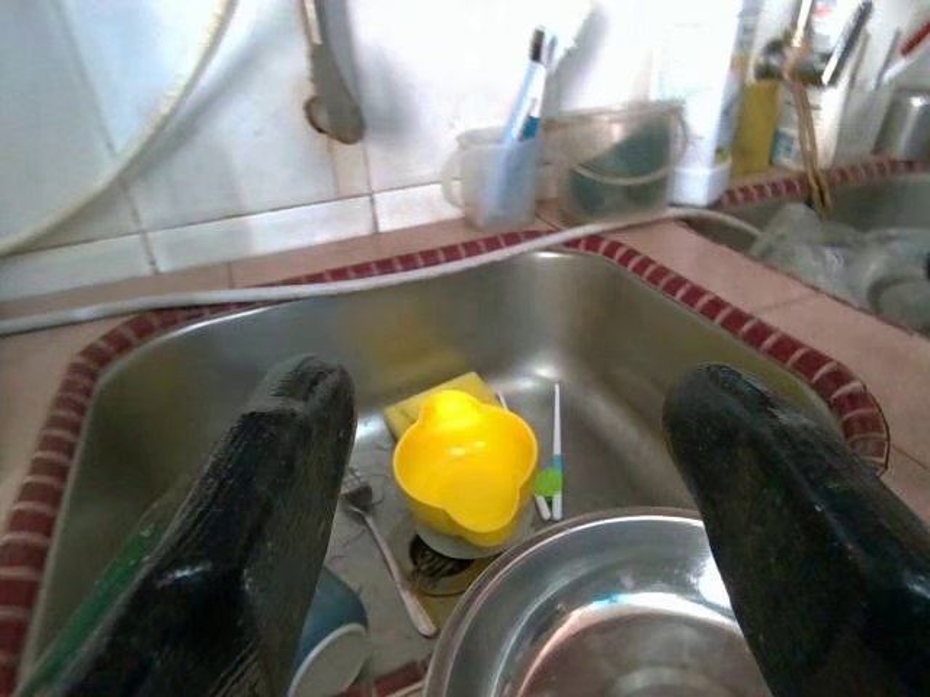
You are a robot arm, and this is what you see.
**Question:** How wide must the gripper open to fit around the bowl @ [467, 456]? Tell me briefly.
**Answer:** Approximately 10.8 cm.

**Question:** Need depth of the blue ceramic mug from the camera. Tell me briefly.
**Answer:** Looks like 31.2 cm.

